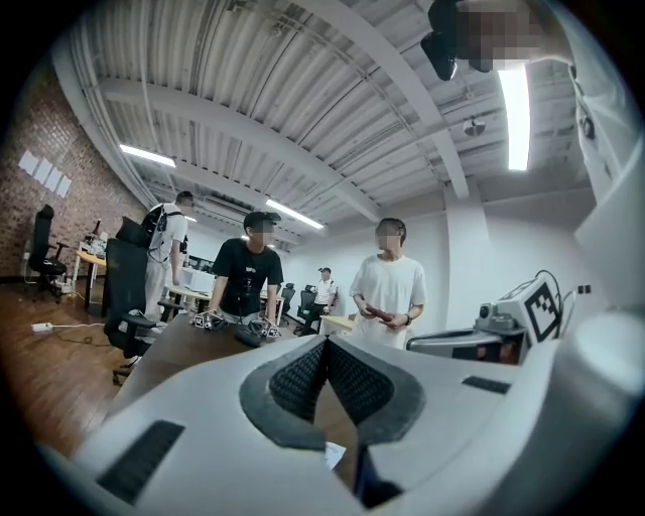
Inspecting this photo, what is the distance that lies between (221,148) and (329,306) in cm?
359.9

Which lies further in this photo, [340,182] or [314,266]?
[314,266]

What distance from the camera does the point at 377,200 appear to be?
110.01 inches

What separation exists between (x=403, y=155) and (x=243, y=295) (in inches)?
97.96

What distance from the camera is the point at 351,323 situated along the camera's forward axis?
2.081 m

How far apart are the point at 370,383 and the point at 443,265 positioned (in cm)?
249.6

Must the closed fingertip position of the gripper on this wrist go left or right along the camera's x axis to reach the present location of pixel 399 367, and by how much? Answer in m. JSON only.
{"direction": "right", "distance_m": 0.029}

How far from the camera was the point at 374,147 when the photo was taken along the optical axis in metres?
1.659

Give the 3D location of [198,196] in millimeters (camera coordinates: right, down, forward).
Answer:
(-3308, -1612, 3121)

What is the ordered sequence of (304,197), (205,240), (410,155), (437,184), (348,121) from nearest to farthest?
1. (348,121)
2. (410,155)
3. (437,184)
4. (304,197)
5. (205,240)

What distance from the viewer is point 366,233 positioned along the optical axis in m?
3.158

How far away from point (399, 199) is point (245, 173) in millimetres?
3034

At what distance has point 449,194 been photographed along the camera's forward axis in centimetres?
180.2

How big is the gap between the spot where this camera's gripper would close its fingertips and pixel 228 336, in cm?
86.9

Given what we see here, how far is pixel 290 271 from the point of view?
526.1cm

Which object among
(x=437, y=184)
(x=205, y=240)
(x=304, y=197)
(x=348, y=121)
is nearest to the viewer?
(x=348, y=121)

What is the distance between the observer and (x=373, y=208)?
280.1 cm

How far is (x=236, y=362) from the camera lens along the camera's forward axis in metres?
0.067

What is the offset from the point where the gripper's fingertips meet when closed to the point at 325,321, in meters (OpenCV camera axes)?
(-0.008, 0.901, 2.039)

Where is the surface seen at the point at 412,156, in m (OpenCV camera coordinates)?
(1.202, -1.389, 1.689)

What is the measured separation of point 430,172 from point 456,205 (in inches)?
24.02

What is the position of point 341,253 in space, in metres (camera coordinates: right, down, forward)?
(0.385, -0.101, 3.593)

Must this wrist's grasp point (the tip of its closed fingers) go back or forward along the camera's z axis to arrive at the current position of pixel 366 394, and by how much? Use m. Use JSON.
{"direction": "back", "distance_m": 0.047}

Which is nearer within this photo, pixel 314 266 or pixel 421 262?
pixel 421 262

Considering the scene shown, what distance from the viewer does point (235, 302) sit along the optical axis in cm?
104.0

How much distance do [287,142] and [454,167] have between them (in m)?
2.103

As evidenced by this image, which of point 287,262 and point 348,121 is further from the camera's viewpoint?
point 287,262
